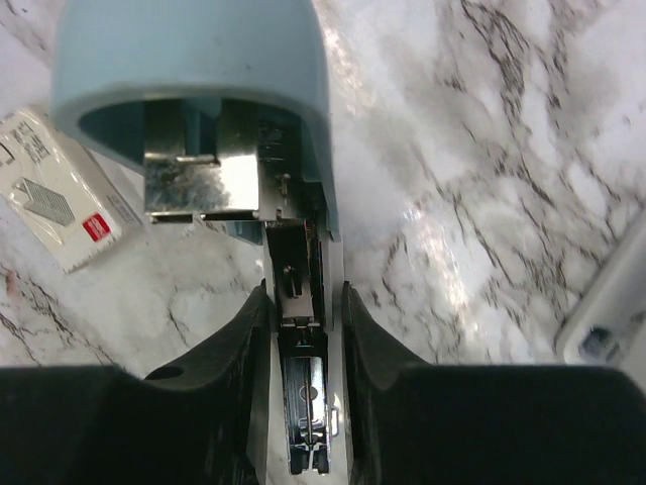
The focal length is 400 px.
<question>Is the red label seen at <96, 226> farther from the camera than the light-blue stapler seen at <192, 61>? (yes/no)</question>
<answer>yes</answer>
